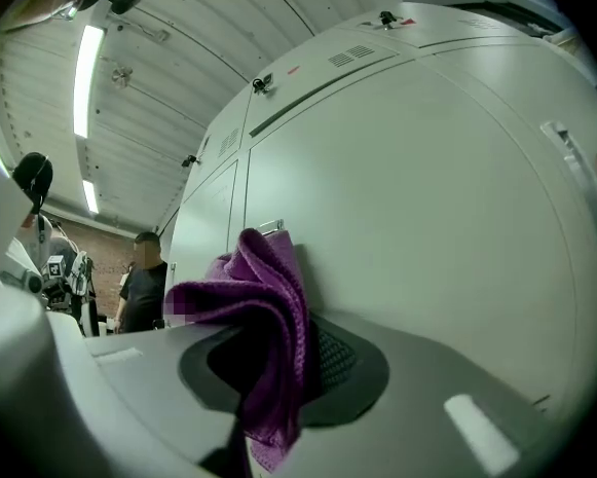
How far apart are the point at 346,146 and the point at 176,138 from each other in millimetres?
2355

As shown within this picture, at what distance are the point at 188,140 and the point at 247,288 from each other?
7.699ft

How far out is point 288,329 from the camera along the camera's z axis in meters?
0.086

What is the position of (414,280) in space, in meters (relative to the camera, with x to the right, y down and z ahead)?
(0.067, 0.024, 0.078)

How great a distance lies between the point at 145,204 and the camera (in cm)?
241.5

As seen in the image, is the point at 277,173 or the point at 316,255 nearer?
the point at 316,255

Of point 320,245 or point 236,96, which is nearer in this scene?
point 320,245

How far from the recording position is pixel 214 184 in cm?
26.7

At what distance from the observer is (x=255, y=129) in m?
0.220

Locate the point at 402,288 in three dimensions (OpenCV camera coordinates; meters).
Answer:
(0.061, 0.029, 0.081)

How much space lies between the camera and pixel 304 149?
152 millimetres

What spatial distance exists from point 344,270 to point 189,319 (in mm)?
97

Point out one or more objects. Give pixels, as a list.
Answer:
- bunched purple cloth [267, 310]

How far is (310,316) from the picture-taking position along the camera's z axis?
0.312ft

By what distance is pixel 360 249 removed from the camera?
0.100 m

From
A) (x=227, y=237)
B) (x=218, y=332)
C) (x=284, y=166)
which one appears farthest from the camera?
(x=227, y=237)

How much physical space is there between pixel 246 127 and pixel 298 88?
12.8 centimetres

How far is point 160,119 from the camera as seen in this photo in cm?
110.8
